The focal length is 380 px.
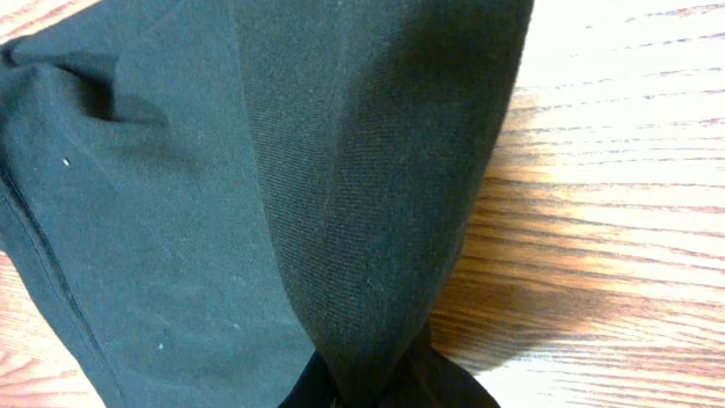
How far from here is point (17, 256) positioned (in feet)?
0.867

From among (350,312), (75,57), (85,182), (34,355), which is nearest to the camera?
(350,312)

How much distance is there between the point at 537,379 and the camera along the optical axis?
17.4cm

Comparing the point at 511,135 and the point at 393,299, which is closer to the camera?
the point at 393,299

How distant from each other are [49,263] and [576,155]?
32.1 centimetres

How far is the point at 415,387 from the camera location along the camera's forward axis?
61mm

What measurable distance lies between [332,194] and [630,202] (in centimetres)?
11.8

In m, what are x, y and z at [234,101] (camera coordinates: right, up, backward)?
(-0.058, 0.046, -0.168)

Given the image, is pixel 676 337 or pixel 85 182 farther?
pixel 85 182

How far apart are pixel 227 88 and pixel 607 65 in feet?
0.502

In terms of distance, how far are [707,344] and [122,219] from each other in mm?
290

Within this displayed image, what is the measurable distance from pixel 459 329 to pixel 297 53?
142 millimetres

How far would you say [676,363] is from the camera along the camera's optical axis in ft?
0.503

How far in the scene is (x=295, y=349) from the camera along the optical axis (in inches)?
7.71

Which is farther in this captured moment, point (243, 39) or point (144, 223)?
point (144, 223)

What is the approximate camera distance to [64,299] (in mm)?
256

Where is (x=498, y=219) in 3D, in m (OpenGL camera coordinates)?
(0.058, -0.007, -0.161)

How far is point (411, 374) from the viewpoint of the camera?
0.065 m

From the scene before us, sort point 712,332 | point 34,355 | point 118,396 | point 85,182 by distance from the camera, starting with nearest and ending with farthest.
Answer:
point 712,332 → point 85,182 → point 118,396 → point 34,355

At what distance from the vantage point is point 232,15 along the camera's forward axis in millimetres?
158

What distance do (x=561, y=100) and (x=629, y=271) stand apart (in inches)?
2.92

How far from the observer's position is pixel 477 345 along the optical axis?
0.586ft

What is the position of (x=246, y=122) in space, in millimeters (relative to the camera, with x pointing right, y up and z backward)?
(-53, 37, -169)
